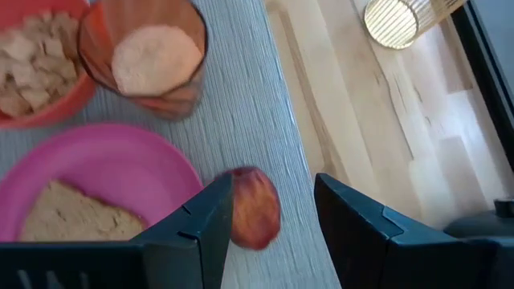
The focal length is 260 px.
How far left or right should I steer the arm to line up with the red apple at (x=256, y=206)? About 0.9cm to the left.
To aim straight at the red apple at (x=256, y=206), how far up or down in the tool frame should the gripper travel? Around 7.5cm down, I think.
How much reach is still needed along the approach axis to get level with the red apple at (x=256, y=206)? The red apple at (x=256, y=206) is 10.2cm ahead.
